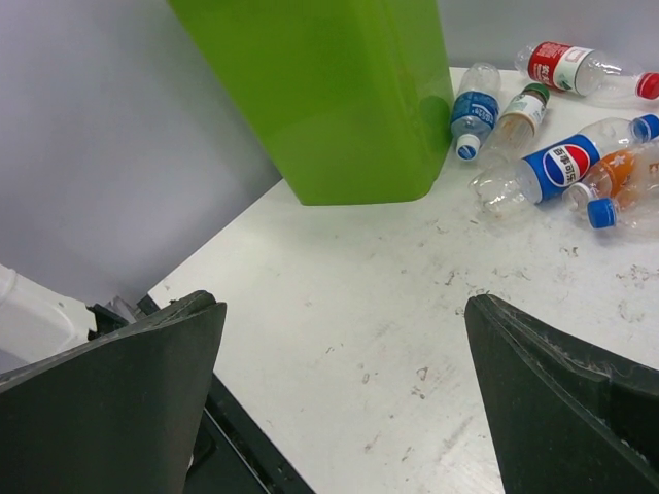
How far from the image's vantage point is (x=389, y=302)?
51.9cm

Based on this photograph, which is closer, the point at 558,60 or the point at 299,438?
the point at 299,438

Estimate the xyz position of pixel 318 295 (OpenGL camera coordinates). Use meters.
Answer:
(-0.013, -0.062, -0.572)

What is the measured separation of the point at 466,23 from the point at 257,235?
1.750 ft

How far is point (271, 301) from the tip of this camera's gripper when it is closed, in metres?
0.463

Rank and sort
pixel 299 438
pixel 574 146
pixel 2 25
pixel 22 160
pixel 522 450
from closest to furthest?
pixel 522 450 < pixel 299 438 < pixel 574 146 < pixel 2 25 < pixel 22 160

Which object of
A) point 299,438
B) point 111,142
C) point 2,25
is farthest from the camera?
point 111,142

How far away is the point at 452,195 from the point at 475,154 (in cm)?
6.6

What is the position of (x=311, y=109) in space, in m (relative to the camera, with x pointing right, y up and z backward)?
(-0.022, 0.174, -0.568)

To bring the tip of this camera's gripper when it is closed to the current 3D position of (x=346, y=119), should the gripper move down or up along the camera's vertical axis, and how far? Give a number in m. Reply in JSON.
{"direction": "up", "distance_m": 0.178}

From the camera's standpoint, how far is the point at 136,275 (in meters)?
0.759

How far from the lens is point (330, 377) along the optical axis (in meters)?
0.477

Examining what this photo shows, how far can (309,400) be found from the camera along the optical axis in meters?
0.467

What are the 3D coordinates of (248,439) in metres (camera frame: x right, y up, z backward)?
(-0.083, -0.200, -0.465)

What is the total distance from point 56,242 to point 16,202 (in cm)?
7.5

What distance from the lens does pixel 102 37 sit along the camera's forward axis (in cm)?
62.0

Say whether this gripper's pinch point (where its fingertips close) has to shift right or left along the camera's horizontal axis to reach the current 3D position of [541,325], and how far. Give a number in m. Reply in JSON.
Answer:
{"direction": "right", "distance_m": 0.047}

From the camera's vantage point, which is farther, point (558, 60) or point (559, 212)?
point (558, 60)

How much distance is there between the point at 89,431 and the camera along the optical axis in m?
0.077

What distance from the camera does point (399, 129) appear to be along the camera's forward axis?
55.5 cm

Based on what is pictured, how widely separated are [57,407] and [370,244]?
544 mm

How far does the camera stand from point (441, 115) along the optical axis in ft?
2.133

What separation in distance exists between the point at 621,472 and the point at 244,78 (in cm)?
58.4

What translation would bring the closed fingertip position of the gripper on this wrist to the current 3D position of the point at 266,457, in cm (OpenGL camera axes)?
(-6.7, -19.0, -29.3)

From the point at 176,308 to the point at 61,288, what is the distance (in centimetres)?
67.6

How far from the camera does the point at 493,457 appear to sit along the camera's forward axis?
0.356 meters

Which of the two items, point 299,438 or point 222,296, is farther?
point 222,296
